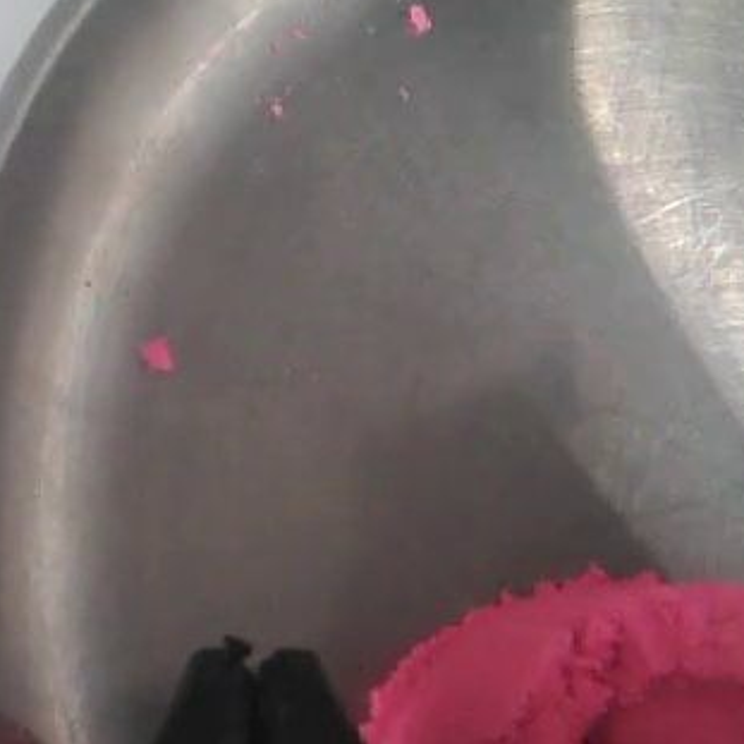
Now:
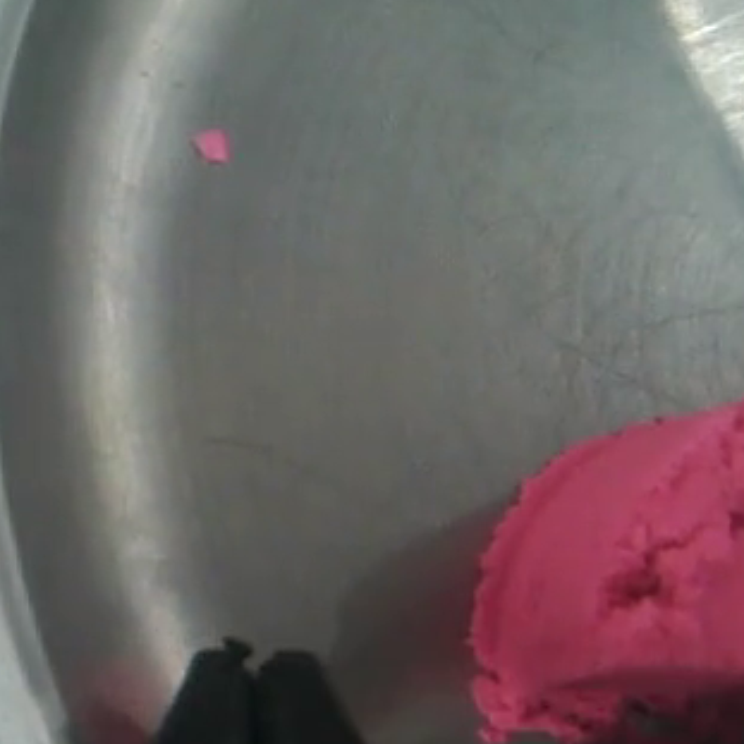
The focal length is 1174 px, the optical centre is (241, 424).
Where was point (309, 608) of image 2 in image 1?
out of view
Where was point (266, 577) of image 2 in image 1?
out of view
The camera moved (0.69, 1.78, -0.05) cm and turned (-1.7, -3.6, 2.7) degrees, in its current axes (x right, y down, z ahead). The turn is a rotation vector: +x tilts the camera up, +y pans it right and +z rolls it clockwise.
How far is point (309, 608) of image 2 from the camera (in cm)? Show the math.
In image 1: out of view, so can't triangulate
Depth ≈ 13.9 cm
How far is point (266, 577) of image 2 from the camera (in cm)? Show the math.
In image 1: out of view, so can't triangulate
Depth ≈ 13.9 cm
